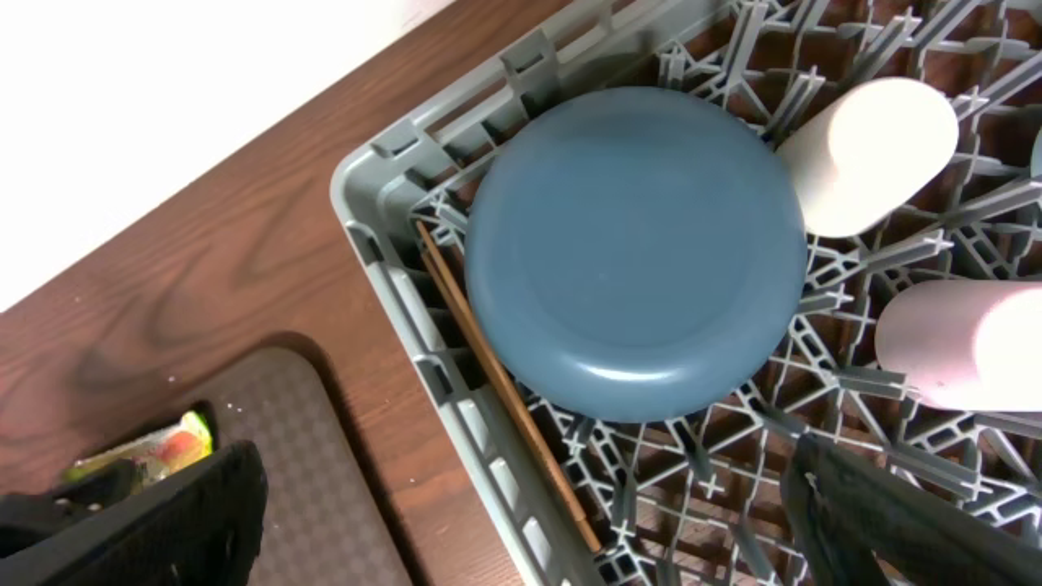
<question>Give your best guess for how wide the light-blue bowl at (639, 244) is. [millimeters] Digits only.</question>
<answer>178</answer>
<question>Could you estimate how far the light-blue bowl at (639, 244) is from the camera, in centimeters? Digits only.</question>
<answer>27.1</answer>
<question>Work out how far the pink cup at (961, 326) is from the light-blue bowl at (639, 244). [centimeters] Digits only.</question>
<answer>15.7</answer>
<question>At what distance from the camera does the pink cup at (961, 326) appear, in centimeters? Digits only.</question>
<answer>25.0</answer>
